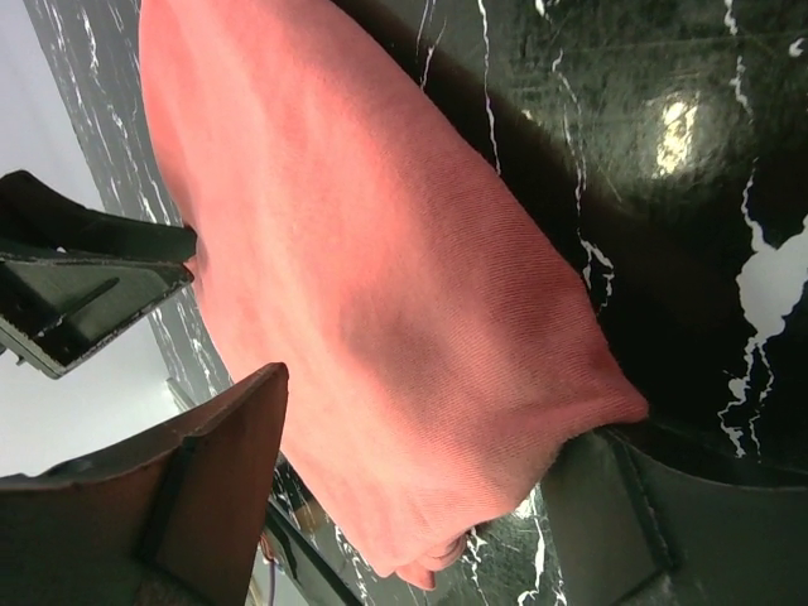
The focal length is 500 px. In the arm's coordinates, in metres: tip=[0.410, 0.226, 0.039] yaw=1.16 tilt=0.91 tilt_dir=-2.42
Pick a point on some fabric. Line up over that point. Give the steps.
Fabric: at (369, 259)
Spot straight below the gripper: (403, 372)
Error right in the picture ≈ -0.013 m
Error up in the picture ≈ 0.034 m
Picture right, in the arm's axes = (cos(yaw), sin(yaw)) = (cos(1.16), sin(1.16)) = (0.399, 0.917)
Picture up, in the arm's axes = (-sin(yaw), cos(yaw)) = (-0.917, 0.399)
Move = error right × picture right + error up × picture up = -0.013 × (0.399, 0.917) + 0.034 × (-0.917, 0.399) = (-0.036, 0.002) m
Goal = tip + move = (0.410, 0.226) + (-0.036, 0.002) = (0.374, 0.228) m
Distance to move = √((-0.036)² + 0.002²) = 0.036 m
Lined up before the move (within 0.02 m)? 0.036 ≥ 0.02, so no
